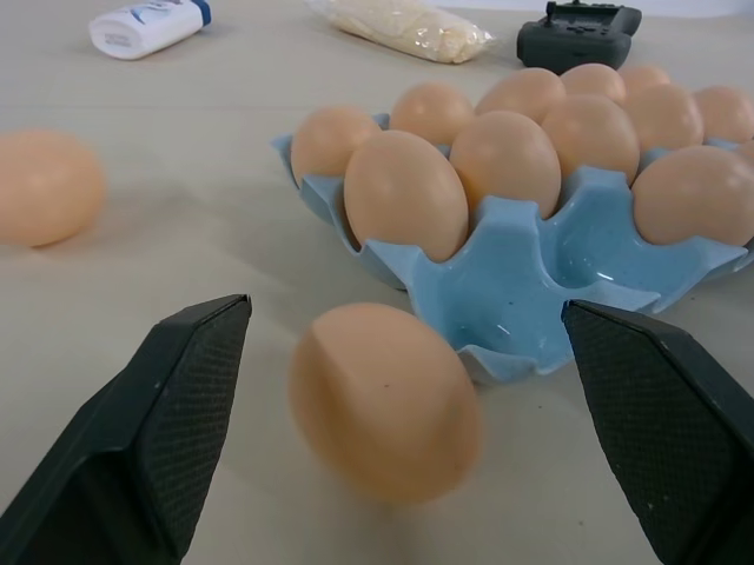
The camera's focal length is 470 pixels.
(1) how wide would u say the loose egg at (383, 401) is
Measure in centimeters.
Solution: Around 4.8 cm
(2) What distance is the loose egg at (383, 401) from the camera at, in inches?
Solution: Around 3.8 in
